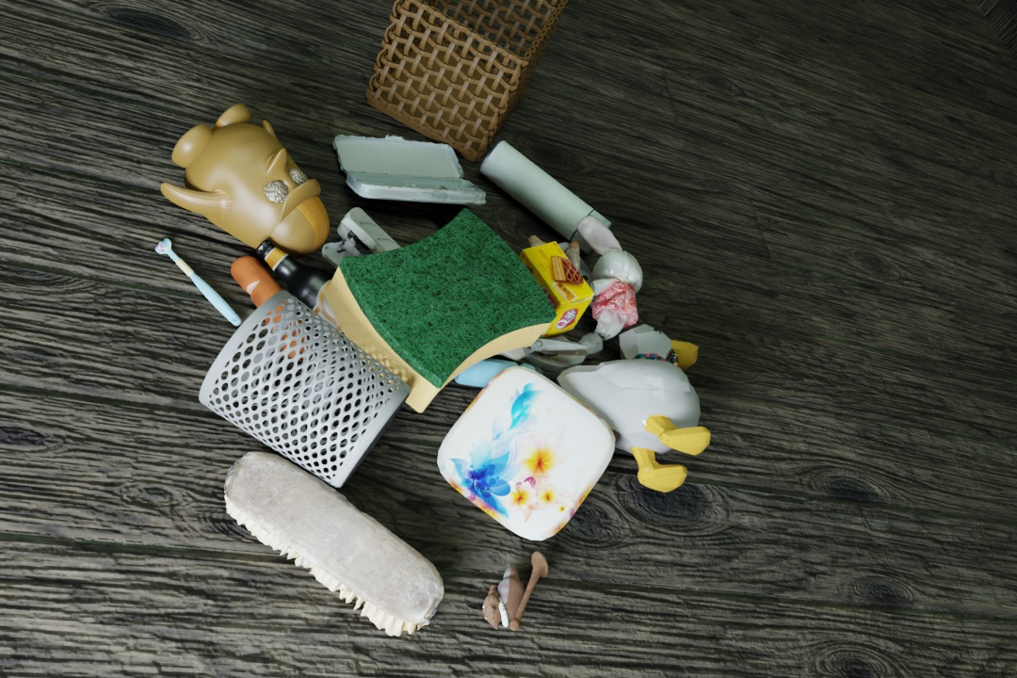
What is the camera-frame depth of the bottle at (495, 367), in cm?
117.8
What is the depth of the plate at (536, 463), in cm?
108.0
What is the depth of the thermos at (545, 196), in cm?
141.9
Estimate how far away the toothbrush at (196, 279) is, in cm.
109.2
